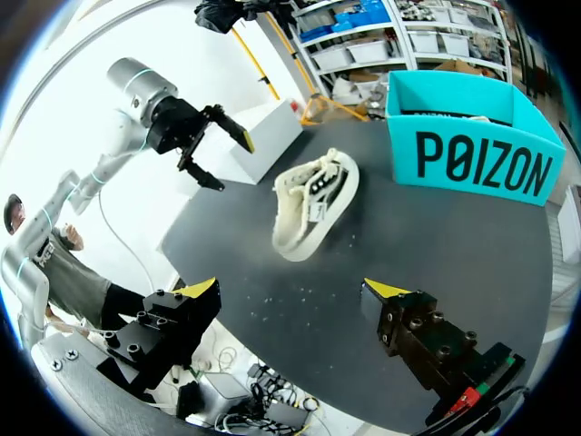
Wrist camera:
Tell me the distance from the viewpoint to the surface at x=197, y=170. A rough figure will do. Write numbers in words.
thirty-one centimetres
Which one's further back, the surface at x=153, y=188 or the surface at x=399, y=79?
the surface at x=153, y=188
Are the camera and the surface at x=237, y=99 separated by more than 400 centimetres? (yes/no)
no
